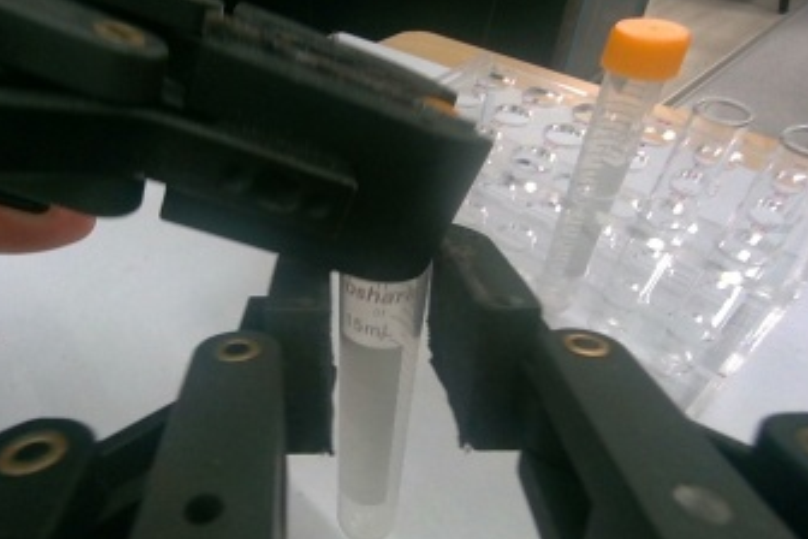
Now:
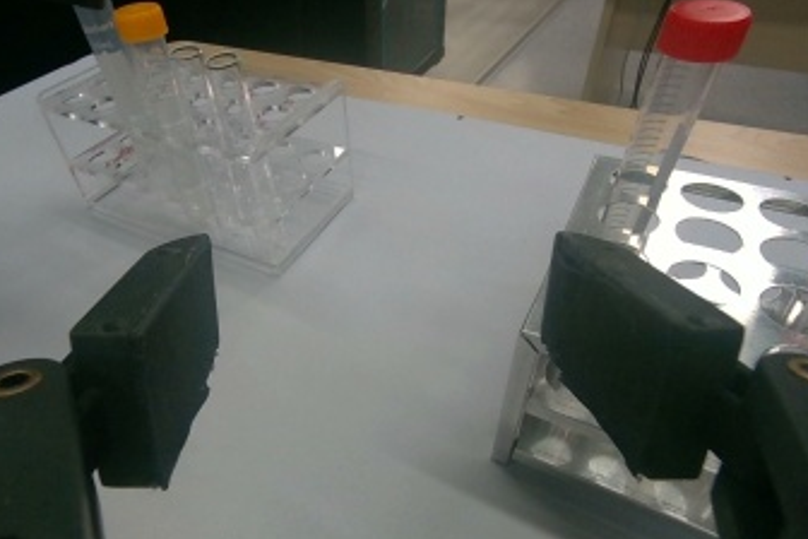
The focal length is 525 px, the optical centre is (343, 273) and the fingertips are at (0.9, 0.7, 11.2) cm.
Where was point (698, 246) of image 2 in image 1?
out of view
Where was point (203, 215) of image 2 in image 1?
[560, 306]
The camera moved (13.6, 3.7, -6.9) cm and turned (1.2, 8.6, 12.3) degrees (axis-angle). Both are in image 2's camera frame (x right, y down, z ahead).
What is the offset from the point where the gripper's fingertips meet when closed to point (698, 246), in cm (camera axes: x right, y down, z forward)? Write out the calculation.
Match in image 1: out of view, so can't triangulate
Depth ≈ 16.1 cm
Right of the camera = (x - centre x) × depth / focal length = (698 - 343) × 16.1 / 525 = 10.9 cm
Down from the camera = (y - centre y) × depth / focal length = (246 - 273) × 16.1 / 525 = -0.8 cm
From the fingertips = (right, down, depth) - fingertips = (10.9, -0.8, 16.1) - (0.9, 0.7, 11.2) = (10.0, -1.5, 4.9) cm
Between the fingers? no
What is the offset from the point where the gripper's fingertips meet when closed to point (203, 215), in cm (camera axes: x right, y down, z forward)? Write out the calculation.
Match in image 1: (560, 306)
Lens distortion: small
With the camera's turn undone = (560, 306) rotated by (-1.2, -8.6, -12.3) degrees = (476, 279)
Disparity in x = 476 - 203 = 273 px
Pixels from centre = 476 - 343 = 133 px
Depth = (focal length × move right - pixels from centre × move ahead) / disparity = (525 × 13.6 - 133 × (-6.9)) / 273 = (7140 - (-917.7)) / 273 = 8057.7 / 273 = 29.5 cm
Right of the camera = (x - centre x) × depth / focal length = (203 - 343) × 29.5 / 525 = -7.9 cm
Down from the camera = (y - centre y) × depth / focal length = (215 - 273) × 29.5 / 525 = -3.3 cm
From the fingertips = (right, down, depth) - fingertips = (-7.9, -3.3, 29.5) - (0.9, 0.7, 11.2) = (-8.8, -4.0, 18.3) cm
Between the fingers? no
